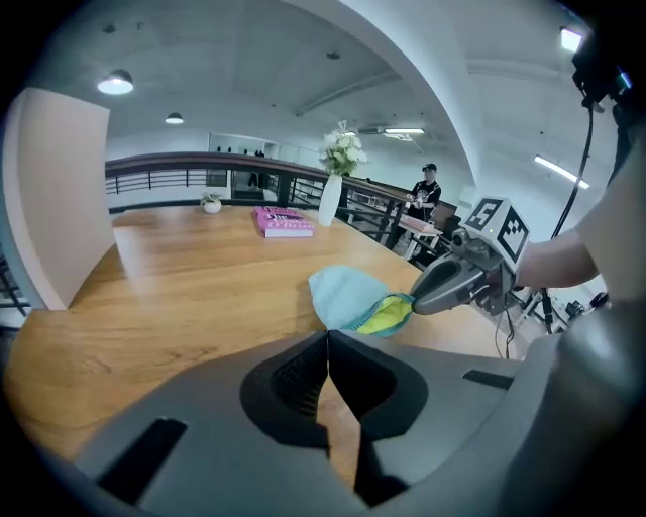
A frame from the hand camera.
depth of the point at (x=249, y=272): 27.0 cm.
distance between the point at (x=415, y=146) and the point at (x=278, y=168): 500.1 cm.
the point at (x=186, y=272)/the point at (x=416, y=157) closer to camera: The point at (x=186, y=272).
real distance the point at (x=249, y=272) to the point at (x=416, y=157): 555.6 cm.
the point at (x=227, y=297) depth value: 20.6 cm.
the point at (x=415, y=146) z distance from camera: 357.2 cm.
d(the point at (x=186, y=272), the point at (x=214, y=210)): 34.4 cm.
